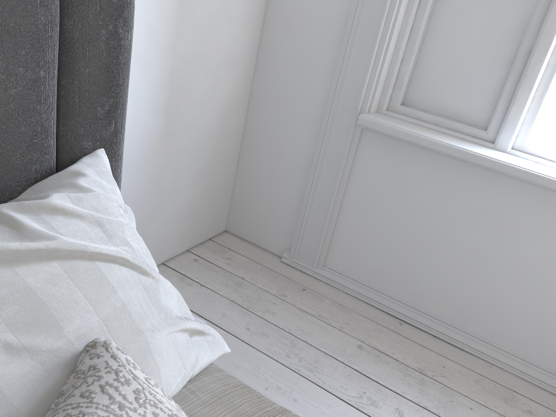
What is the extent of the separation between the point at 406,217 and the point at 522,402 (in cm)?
82

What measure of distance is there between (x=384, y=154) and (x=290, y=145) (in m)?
0.45

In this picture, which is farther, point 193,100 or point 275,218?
point 275,218

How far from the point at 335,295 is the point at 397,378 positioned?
52 centimetres

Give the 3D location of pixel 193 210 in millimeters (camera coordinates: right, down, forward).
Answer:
(-393, 19, 2239)

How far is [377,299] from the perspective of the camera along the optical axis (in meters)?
2.20

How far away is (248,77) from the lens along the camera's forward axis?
7.29 ft

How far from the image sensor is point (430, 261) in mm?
2054

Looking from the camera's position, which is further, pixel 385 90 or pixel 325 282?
pixel 325 282

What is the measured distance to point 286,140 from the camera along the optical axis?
225cm

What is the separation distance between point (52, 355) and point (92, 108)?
0.44 m

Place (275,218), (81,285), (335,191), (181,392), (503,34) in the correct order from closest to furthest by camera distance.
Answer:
(81,285)
(181,392)
(503,34)
(335,191)
(275,218)

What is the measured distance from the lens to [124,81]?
0.92m

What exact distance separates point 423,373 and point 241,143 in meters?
1.32

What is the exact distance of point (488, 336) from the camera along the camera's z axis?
6.60 ft

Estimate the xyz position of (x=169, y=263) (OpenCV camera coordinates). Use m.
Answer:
(-0.49, 0.26, 2.18)

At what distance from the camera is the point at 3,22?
682 mm

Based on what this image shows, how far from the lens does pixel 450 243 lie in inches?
78.4

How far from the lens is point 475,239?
1936 mm

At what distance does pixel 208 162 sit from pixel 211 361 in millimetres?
1384

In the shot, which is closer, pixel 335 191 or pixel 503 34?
pixel 503 34

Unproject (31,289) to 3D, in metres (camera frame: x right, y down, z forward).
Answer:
(-0.34, 0.11, 0.67)

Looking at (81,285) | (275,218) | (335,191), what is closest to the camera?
(81,285)
